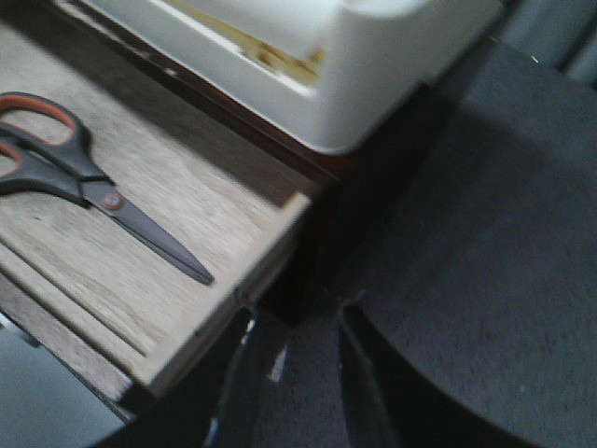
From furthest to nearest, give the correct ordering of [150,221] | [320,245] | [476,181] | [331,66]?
[476,181] > [150,221] > [320,245] > [331,66]

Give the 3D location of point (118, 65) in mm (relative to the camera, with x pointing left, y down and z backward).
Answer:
(138, -111, -345)

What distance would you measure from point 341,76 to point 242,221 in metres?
0.13

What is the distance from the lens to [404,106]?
0.803ft

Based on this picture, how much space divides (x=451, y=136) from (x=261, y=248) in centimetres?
36.6

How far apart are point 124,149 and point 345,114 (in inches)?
6.89

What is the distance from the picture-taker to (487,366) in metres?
0.38

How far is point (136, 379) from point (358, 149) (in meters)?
0.14

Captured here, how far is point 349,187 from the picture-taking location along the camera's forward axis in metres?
0.22

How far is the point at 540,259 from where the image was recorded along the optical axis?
1.446ft

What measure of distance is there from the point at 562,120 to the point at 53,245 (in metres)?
0.55

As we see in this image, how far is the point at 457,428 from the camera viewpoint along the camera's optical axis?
0.213ft

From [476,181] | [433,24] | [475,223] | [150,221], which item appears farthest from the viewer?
[476,181]

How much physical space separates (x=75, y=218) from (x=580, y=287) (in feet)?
1.41

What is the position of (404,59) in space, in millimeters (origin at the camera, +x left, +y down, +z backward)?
(-45, -68, -200)

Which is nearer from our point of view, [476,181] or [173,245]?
[173,245]

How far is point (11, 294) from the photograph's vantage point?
19.3 cm

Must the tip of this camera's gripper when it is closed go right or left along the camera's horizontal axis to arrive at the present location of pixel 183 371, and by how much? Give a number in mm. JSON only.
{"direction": "left", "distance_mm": 54}

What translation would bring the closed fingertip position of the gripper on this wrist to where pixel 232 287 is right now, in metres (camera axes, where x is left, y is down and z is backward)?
(0.032, 0.001, -0.090)

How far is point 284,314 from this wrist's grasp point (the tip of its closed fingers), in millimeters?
238

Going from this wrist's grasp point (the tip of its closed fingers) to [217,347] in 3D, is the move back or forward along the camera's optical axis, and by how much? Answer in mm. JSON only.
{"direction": "back", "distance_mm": 26}

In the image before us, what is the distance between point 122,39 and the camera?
0.778 ft

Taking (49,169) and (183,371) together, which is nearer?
(183,371)

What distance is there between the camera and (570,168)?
1.680 ft

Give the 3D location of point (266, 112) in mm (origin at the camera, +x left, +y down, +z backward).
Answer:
(17, -48, -215)

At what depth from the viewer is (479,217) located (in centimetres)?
45.9

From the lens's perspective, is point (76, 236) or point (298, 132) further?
point (76, 236)
